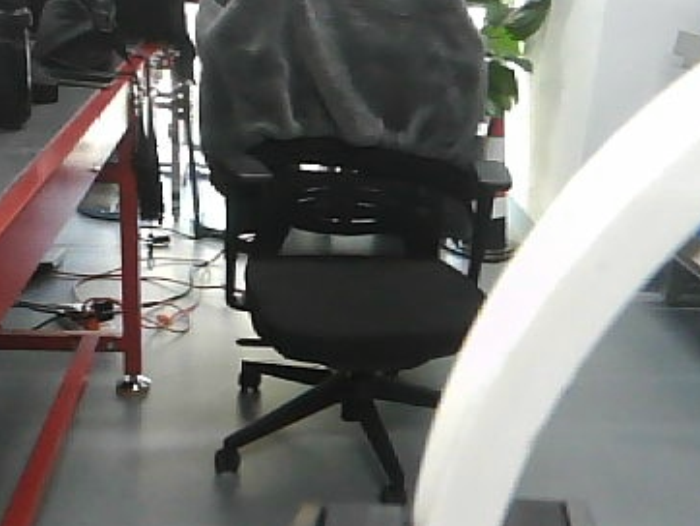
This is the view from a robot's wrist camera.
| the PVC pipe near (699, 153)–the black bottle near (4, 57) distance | 5.1 feet |
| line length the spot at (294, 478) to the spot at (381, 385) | 0.9 feet |
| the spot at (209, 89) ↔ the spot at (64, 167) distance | 2.2 feet |
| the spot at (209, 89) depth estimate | 6.8 feet |
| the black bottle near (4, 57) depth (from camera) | 5.0 feet |
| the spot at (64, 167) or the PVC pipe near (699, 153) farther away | The spot at (64, 167) |
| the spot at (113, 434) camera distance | 7.2 feet |
